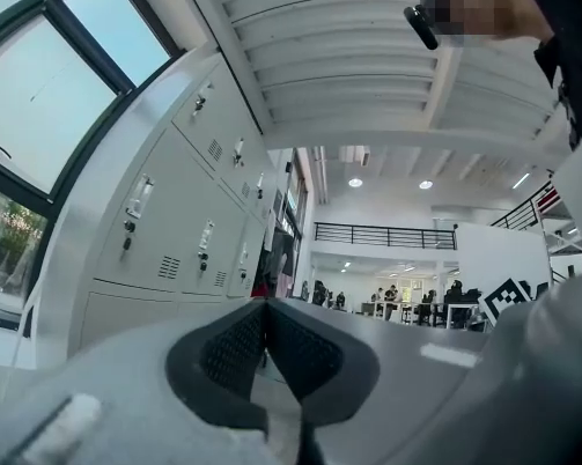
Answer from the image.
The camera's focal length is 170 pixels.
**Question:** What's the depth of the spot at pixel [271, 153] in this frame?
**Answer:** 227.0 centimetres

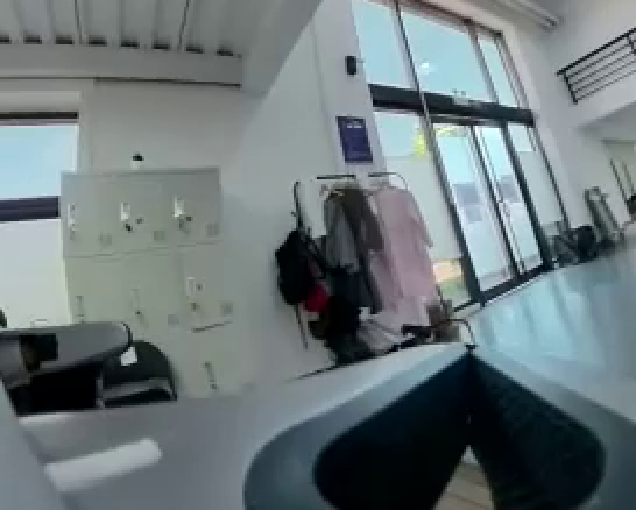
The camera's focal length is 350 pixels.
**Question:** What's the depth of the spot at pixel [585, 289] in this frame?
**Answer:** 274.8 centimetres

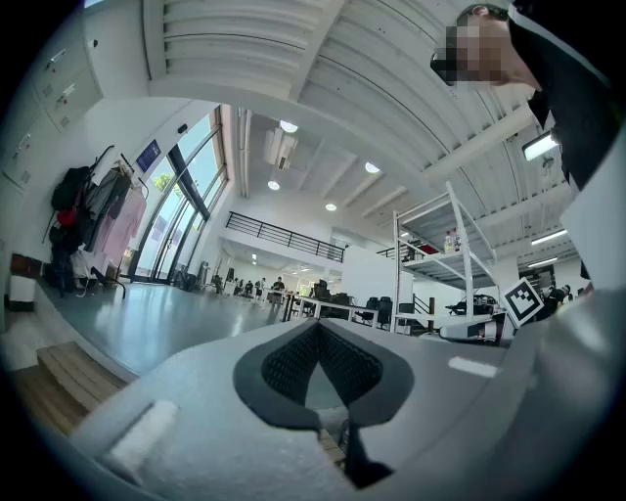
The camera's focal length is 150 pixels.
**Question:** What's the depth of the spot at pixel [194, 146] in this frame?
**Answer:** 251.7 centimetres

